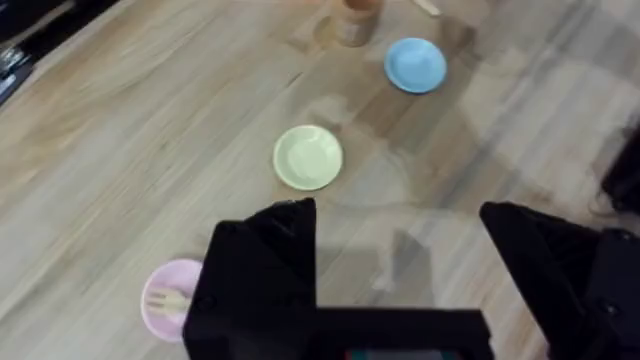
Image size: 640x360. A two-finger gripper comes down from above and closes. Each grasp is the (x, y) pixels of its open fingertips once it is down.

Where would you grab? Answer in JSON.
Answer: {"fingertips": [[269, 154], [345, 165]]}

